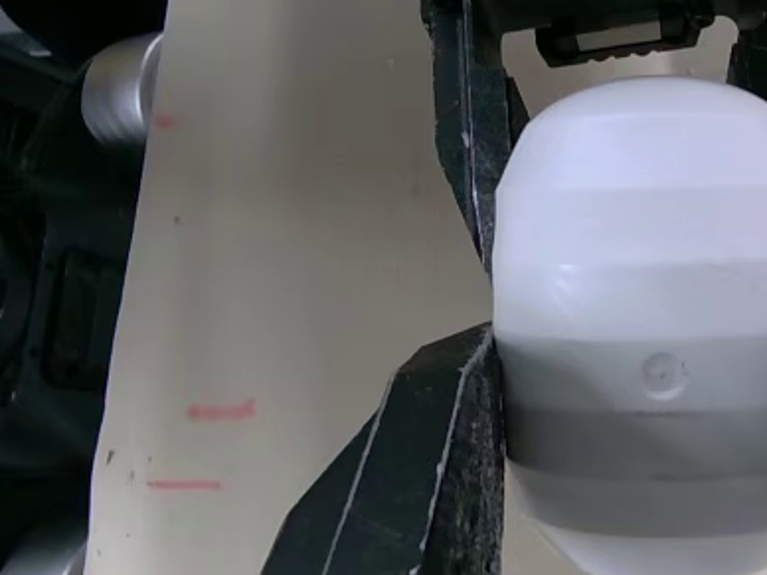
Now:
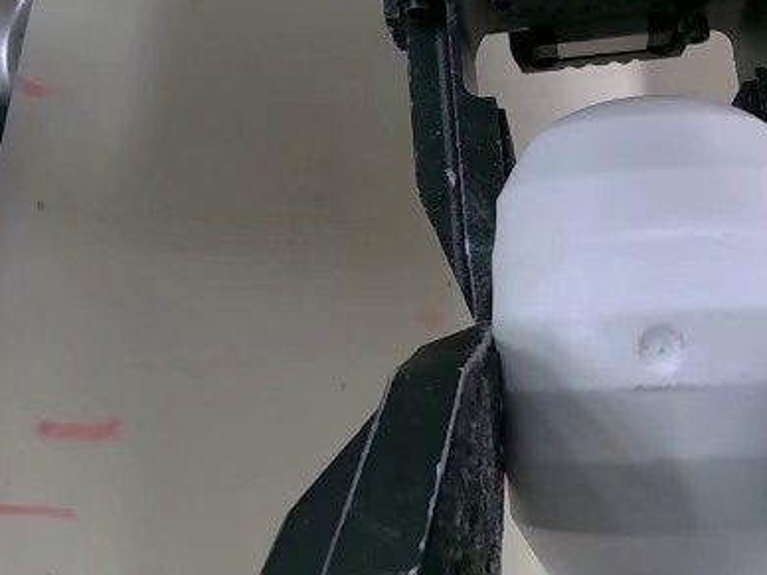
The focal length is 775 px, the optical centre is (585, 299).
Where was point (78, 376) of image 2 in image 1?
[217, 365]
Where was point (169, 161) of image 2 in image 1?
[280, 170]
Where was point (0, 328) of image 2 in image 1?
[151, 329]
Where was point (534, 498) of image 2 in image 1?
on the gripper
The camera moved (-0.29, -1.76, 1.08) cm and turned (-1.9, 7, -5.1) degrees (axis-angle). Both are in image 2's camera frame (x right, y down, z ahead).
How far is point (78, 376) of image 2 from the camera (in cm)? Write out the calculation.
Match in image 1: (217, 365)
Lens distortion: small
Without the rotation = (217, 365) rotated by (1.9, -7, 5.1) degrees = (90, 303)
Shift in y = 303 - 376 = -73 px
Pixels from centre = 303 - 299 = 4 px
Depth = (focal length * move down - pixels from centre * move ahead) / shift = (775 * (-1.76) - 4 * 1.08) / (-73) = (-1364 - 4.32) / (-73) = -1368.32 / (-73) = 18.7 cm
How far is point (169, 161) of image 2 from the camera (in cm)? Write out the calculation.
Match in image 1: (280, 170)
Lens distortion: small
Without the rotation = (280, 170) rotated by (1.9, -7, 5.1) degrees = (177, 102)
Shift in y = 102 - 161 = -59 px
Pixels from centre = 102 - 299 = -197 px
Depth = (focal length * move down - pixels from centre * move ahead) / shift = (775 * (-1.76) - (-197) * 1.08) / (-59) = (-1364 - (-212.76)) / (-59) = -1151.24 / (-59) = 19.5 cm
